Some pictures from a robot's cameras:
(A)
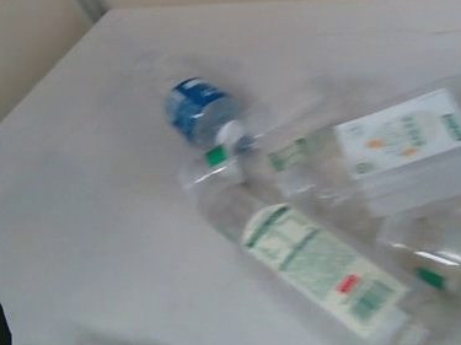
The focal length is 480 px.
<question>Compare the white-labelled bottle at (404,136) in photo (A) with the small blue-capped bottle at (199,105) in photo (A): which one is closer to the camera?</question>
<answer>white-labelled bottle</answer>
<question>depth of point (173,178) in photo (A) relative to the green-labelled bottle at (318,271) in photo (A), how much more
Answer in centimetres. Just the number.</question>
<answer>21</answer>
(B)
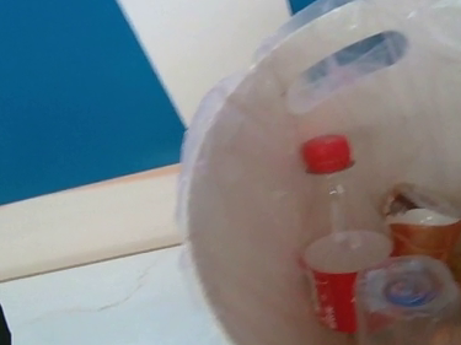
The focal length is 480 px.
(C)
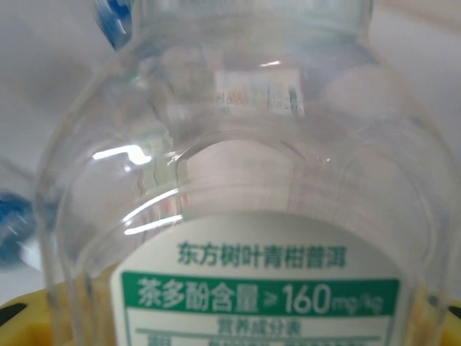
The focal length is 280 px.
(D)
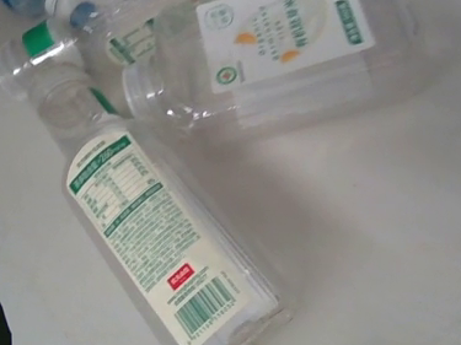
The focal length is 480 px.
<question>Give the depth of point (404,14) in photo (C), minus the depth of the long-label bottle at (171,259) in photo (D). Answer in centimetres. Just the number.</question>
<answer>15</answer>
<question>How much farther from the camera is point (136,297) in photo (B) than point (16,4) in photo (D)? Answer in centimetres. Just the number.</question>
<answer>23</answer>
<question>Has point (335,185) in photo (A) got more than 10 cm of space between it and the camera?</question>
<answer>yes</answer>
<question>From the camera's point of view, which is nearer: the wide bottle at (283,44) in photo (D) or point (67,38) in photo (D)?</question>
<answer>wide bottle at (283,44) in photo (D)</answer>
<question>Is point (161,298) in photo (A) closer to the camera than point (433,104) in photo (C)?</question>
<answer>no</answer>
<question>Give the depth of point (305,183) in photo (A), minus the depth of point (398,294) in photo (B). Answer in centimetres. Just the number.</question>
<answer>11</answer>
